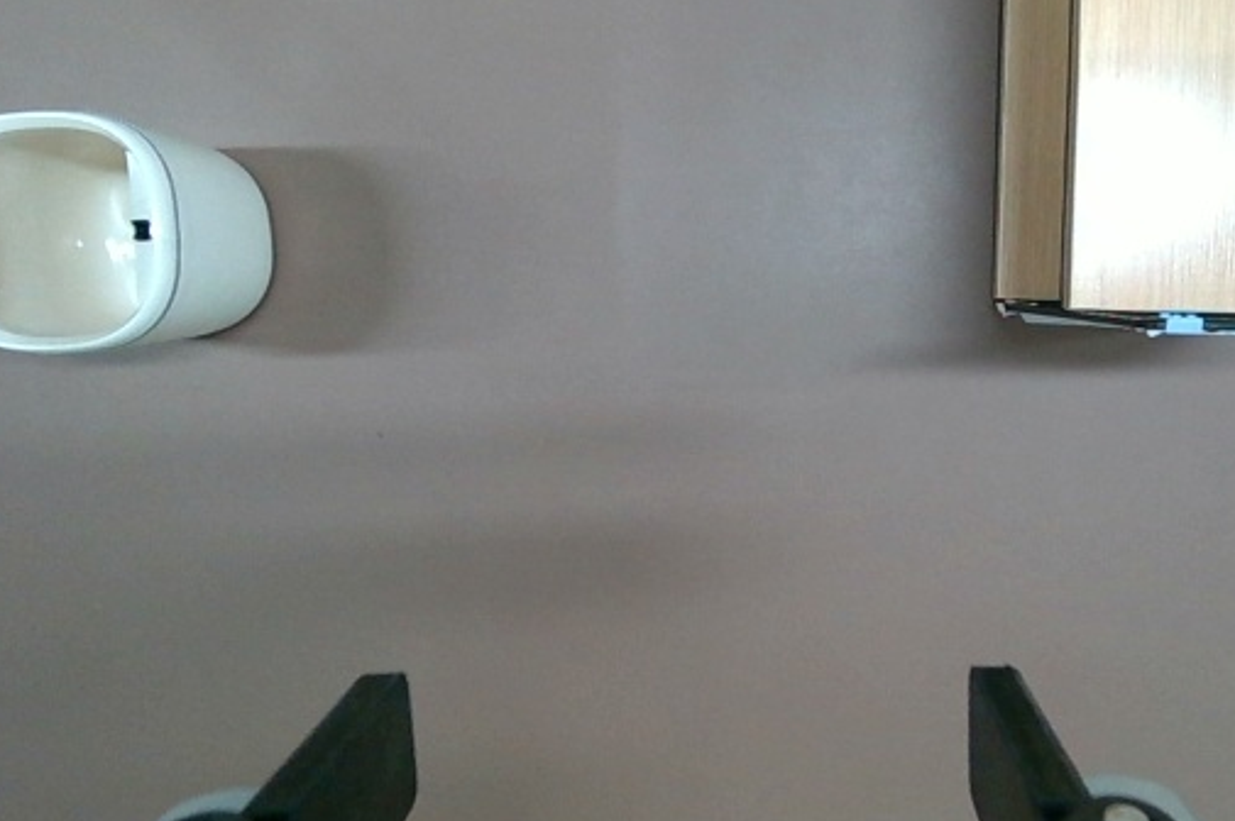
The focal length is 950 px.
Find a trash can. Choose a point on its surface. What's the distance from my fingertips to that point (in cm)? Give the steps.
Where the fingertips would meet: pixel (700, 662), depth ~ 15.5 cm
Trash can: pixel (59, 257), depth ~ 54.7 cm
Forward = object depth - fingertip depth = 54.7 - 15.5 = 39.2 cm
Right of the fingertips ~ -40.1 cm
Down from the fingertips ~ -10.1 cm
Straight-line distance = sqrt(forward**2 + right**2 + down**2) = sqrt(39.2**2 + (-40.1)**2 + (-10.1)**2) = 57.0 cm
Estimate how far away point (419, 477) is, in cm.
65.0
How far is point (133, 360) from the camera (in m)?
0.643
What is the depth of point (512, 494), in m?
0.652
